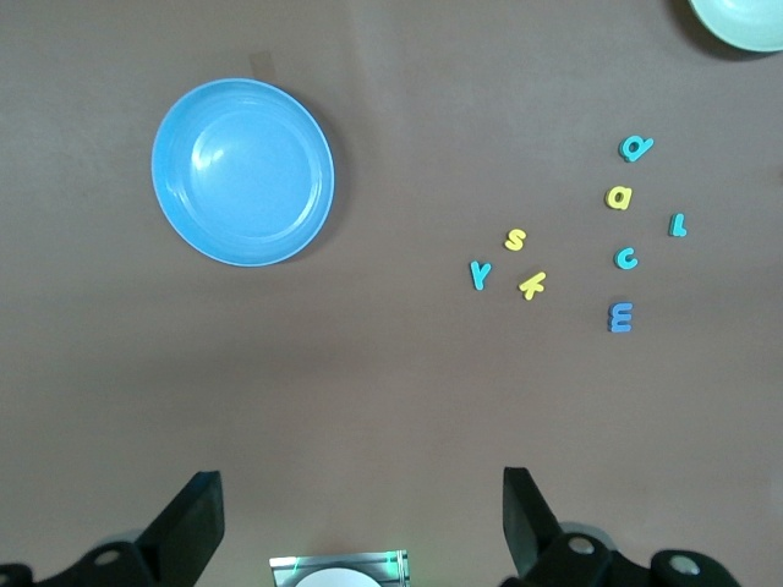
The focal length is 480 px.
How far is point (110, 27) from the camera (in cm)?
49.4
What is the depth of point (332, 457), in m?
0.631
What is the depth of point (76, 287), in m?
0.569
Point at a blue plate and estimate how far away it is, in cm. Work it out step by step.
Location: (242, 168)
Endpoints: (242, 78), (242, 265)
Size in pixels = 265 - 78 = 187 px
Physical size ~ 19.8 cm
Distance = focal length * physical size / size in pixels = 480 * 19.8 / 187 = 50.8 cm
